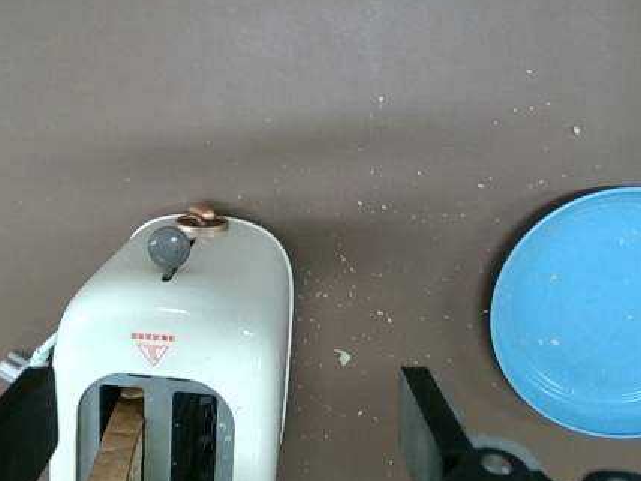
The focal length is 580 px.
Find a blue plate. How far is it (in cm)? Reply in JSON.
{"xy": [616, 301], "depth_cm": 44.8}
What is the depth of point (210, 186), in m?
0.465
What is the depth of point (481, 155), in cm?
44.5
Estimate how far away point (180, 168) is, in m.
0.464
